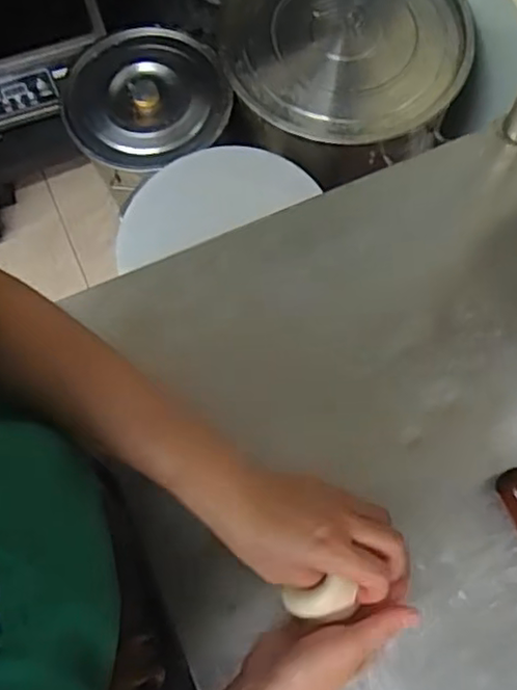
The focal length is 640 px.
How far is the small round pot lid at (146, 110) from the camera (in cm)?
123.5
